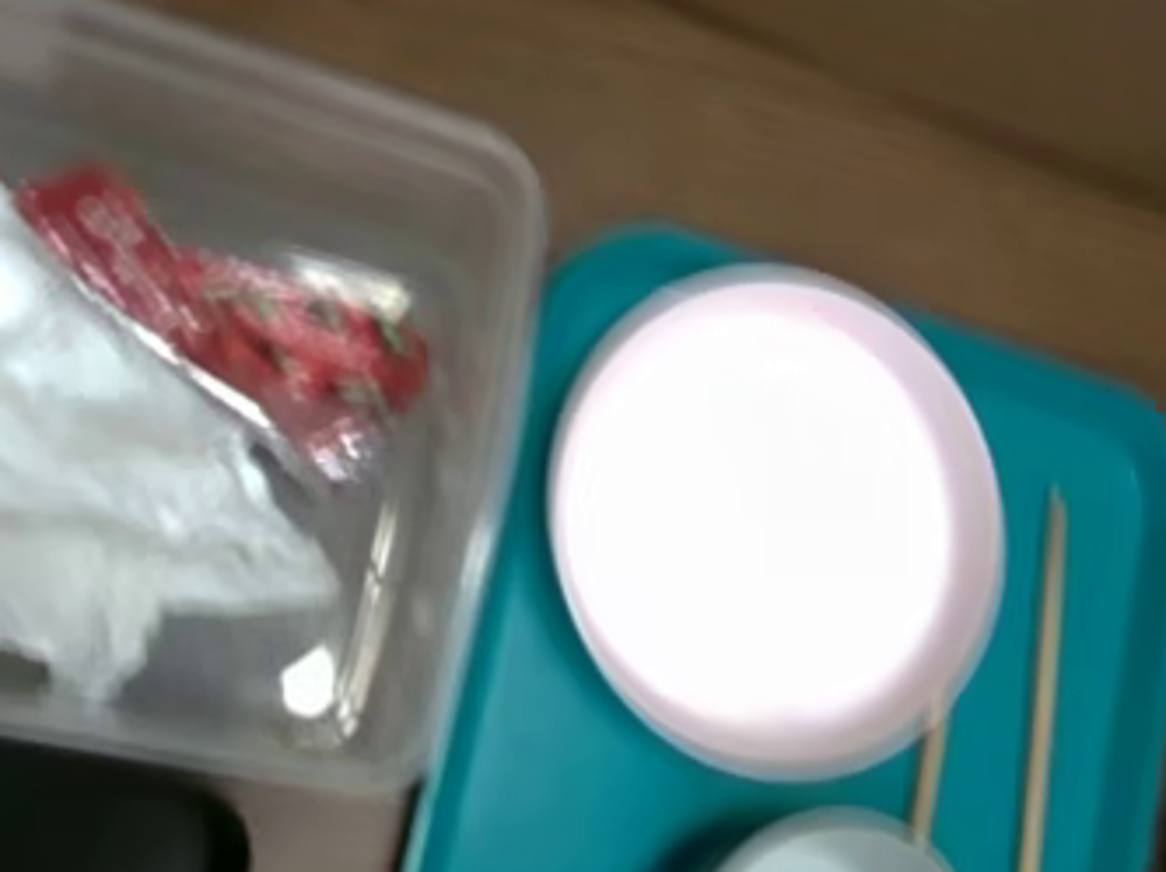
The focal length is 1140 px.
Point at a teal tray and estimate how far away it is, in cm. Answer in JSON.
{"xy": [572, 810], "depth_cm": 41.8}
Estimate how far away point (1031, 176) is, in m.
0.493
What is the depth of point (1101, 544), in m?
0.487
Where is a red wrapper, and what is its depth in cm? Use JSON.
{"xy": [323, 355], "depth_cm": 37.5}
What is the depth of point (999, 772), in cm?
46.7
